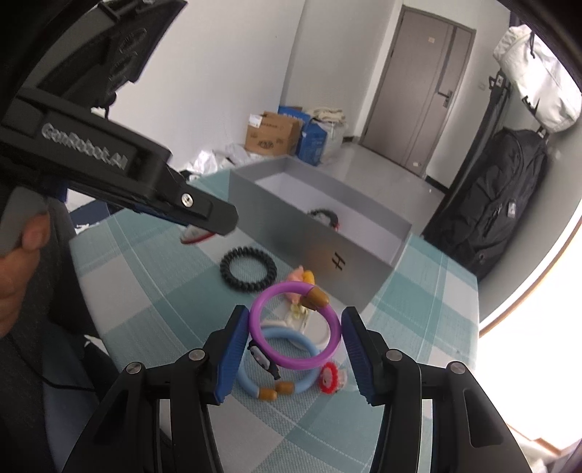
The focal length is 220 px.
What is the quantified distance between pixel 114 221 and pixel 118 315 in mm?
132

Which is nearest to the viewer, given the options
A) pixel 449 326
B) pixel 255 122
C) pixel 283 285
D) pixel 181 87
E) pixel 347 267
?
pixel 283 285

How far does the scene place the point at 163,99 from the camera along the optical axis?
67.4 centimetres

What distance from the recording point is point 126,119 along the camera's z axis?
1.963ft

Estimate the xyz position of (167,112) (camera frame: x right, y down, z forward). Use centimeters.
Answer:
(-57.8, -62.9, 73.4)

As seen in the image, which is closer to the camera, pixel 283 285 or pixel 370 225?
pixel 283 285

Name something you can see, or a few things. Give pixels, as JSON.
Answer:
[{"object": "purple bracelet", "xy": [296, 323]}, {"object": "light blue bracelet", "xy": [307, 381]}]

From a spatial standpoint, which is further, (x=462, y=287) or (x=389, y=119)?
(x=389, y=119)

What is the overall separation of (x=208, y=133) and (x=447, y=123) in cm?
220.7

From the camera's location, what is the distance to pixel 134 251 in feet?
0.60

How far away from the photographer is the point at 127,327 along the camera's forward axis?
13.0cm

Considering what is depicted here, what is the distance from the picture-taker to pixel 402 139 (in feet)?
6.69

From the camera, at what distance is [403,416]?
43 mm

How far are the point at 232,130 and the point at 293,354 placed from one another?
4.096 feet

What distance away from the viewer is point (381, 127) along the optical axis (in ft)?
6.94

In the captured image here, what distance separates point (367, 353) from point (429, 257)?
0.28 meters

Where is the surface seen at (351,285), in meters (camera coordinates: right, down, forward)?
(0.047, 0.028, 0.186)

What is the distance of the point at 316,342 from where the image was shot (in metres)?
0.16
